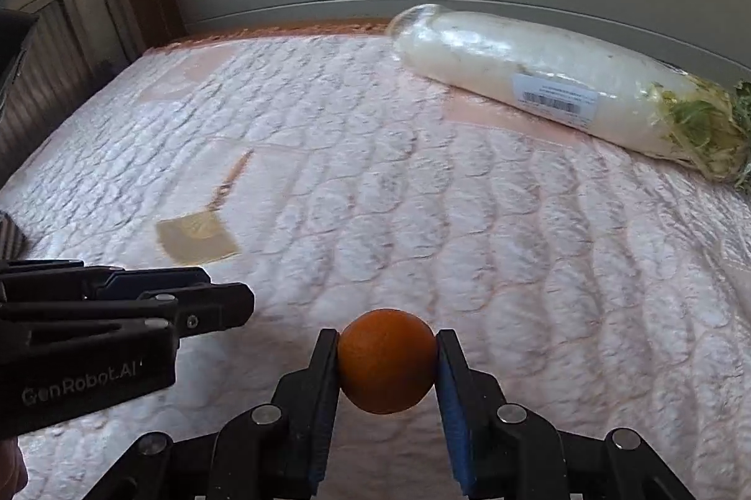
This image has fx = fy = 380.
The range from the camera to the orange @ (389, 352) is 10 centimetres.
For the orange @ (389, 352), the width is 3 centimetres.
